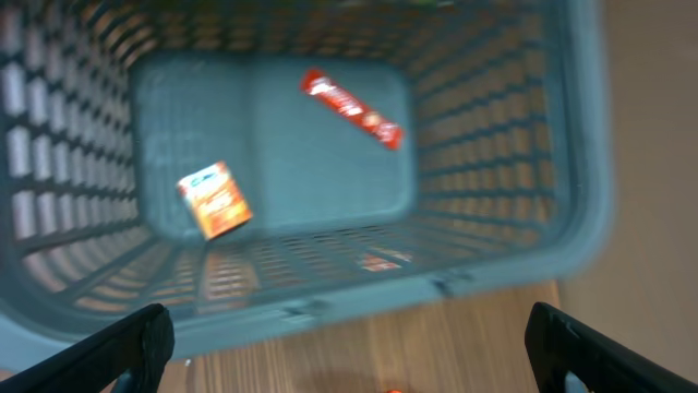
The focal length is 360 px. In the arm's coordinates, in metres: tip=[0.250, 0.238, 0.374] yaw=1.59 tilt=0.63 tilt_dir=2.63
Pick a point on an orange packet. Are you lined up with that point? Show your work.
Orange packet: pixel (209, 190)
Spot straight below the gripper: (253, 249)
Gap right in the image ~ -0.045 m
Gap up in the image ~ 0.062 m
Image right, in the arm's axes = (cos(yaw), sin(yaw)) = (cos(1.59), sin(1.59)) = (-0.019, 1.000)
Image up, in the arm's axes = (-sin(yaw), cos(yaw)) = (-1.000, -0.019)
Move = gap right * image right + gap up * image up = -0.045 * (-0.019, 1.000) + 0.062 * (-1.000, -0.019) = (-0.061, -0.046) m
Target = tip + move = (0.250, 0.238) + (-0.061, -0.046) = (0.189, 0.192) m
Length of the move = sqrt((-0.061)**2 + (-0.046)**2) = 0.076 m
Lined up (within 0.02 m)? 0.076 >= 0.02, so no
